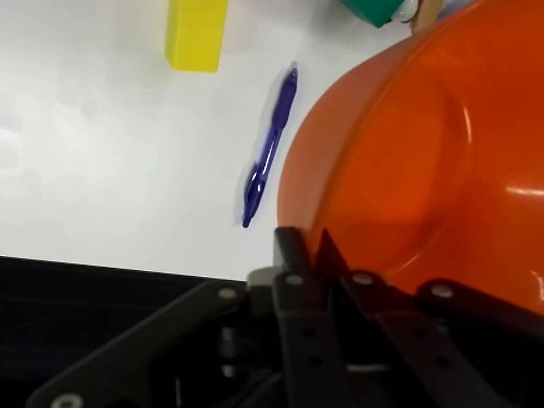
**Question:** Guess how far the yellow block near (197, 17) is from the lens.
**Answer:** 0.276m

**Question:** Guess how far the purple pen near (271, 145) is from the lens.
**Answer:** 0.376m

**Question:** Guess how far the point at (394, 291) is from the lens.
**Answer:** 0.128m

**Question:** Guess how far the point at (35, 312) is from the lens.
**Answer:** 1.389m

